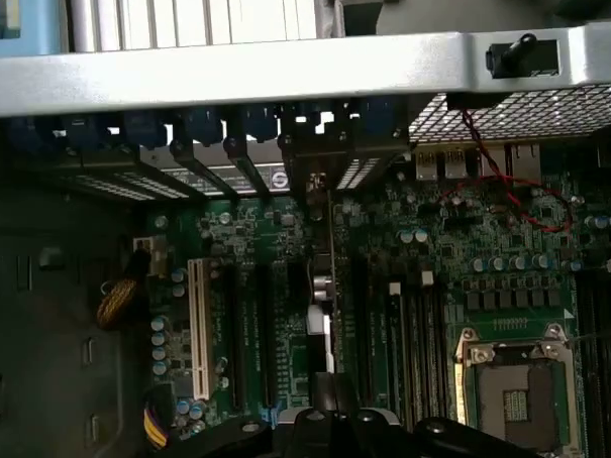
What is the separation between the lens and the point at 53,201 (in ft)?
0.57

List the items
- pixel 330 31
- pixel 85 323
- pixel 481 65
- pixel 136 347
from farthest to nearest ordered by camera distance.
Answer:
pixel 330 31 > pixel 136 347 > pixel 85 323 > pixel 481 65

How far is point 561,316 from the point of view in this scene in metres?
0.26

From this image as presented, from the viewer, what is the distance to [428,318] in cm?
25.2

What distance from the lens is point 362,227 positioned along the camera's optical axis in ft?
0.85

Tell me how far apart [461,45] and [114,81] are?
0.10 meters

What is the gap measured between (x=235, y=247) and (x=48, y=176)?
0.12m

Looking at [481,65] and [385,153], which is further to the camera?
[385,153]

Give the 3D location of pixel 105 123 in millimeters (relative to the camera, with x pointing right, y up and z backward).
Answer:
(-72, 38, -142)

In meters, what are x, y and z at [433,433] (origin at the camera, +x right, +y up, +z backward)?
(0.032, -0.051, -0.097)

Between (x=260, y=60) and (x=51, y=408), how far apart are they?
0.539 ft

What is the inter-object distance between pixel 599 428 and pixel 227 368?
0.24 metres

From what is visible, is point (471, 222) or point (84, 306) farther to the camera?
point (471, 222)

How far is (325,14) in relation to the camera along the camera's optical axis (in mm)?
280

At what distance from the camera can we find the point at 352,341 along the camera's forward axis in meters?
0.25

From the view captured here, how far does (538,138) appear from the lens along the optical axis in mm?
226

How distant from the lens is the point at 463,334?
25.4 centimetres

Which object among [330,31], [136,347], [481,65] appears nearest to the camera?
[481,65]

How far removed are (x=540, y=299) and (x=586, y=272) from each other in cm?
3.7

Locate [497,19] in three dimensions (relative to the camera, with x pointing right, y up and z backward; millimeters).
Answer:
(132, 144, -275)

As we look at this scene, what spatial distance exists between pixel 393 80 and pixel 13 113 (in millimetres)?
104

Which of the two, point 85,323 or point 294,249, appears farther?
point 294,249

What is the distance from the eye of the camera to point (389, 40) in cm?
10.9
